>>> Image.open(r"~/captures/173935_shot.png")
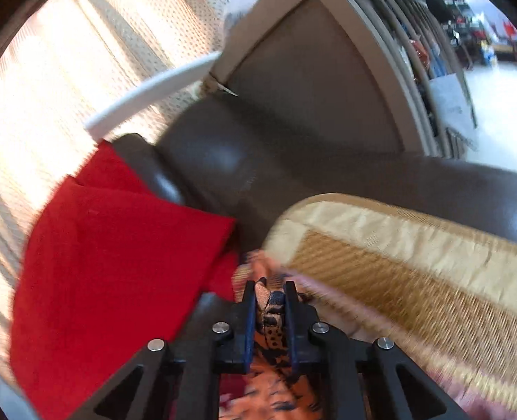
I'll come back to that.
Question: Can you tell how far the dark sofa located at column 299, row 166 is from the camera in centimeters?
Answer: approx. 40.8cm

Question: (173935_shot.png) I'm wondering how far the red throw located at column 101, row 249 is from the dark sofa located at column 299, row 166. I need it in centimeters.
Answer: approx. 41.5cm

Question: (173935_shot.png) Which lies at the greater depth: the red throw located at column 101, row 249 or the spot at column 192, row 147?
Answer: the spot at column 192, row 147

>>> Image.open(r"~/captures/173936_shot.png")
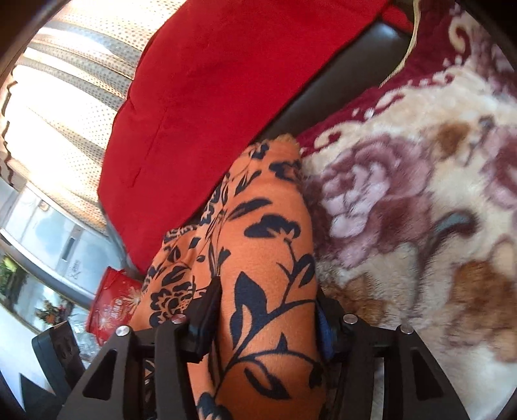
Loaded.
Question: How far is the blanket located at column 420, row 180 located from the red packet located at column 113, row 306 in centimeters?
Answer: approx. 98.4cm

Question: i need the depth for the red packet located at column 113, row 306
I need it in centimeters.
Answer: approx. 62.5cm

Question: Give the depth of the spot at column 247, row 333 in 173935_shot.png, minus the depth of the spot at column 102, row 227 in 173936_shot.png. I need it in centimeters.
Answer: -106.7cm

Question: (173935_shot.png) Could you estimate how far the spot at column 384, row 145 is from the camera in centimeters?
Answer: approx. 31.0cm

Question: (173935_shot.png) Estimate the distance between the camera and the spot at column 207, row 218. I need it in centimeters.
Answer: approx. 36.7cm

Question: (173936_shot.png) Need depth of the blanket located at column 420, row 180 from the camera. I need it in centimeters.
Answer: approx. 10.8cm

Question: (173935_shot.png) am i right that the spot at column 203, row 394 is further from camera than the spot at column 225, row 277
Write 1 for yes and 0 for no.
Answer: 0

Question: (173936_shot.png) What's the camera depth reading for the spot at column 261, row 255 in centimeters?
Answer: approx. 9.5cm

